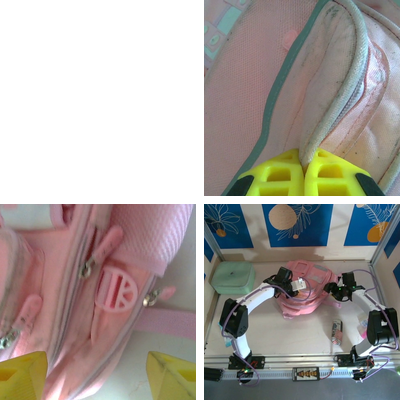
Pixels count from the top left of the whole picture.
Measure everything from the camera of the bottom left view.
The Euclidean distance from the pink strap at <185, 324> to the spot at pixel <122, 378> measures 10.8 centimeters.
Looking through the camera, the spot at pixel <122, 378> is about 20.9 centimeters away.
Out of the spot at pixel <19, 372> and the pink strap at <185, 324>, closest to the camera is the spot at pixel <19, 372>.
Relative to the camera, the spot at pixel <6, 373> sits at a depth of 7.2 centimeters.
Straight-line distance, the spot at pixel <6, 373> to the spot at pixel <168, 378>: 7.2 centimeters.
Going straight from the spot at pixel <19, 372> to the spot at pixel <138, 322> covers 14.4 centimeters.
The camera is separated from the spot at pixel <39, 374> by 8.3 centimeters.
